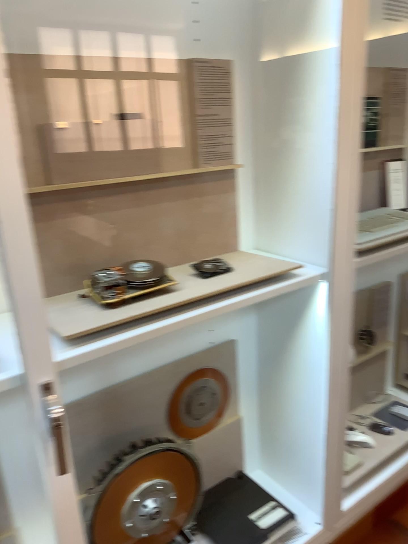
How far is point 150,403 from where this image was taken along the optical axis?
1.53 meters

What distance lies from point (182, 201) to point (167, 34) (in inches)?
18.6

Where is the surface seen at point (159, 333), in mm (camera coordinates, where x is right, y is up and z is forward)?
(-105, -163, 1091)

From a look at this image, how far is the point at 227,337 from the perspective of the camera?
1.66 metres

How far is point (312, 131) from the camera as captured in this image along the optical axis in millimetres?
1331

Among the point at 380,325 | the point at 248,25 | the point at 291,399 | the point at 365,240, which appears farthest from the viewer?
the point at 380,325

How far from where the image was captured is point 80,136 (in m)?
1.18

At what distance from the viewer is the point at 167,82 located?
132cm

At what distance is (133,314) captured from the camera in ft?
3.48

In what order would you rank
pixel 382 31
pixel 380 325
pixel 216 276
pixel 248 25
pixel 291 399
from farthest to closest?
pixel 380 325 > pixel 382 31 > pixel 291 399 > pixel 248 25 > pixel 216 276

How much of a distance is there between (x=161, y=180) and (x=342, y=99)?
55cm

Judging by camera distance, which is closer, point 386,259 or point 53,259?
point 53,259

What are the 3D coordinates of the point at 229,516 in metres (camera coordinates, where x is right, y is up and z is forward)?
(0.09, -0.88, 1.59)

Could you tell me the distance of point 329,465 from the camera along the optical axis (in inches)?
61.6

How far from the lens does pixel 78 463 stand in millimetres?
1396

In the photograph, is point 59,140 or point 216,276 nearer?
point 59,140

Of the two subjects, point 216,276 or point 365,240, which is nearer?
point 216,276

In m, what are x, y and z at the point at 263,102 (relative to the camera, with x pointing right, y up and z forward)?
(0.19, 0.52, 1.45)

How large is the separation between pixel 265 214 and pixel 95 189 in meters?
0.60

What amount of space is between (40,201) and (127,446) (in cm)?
85

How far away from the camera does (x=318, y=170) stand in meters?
1.31

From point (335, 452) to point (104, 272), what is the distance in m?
1.04

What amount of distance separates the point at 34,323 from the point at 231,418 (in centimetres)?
111
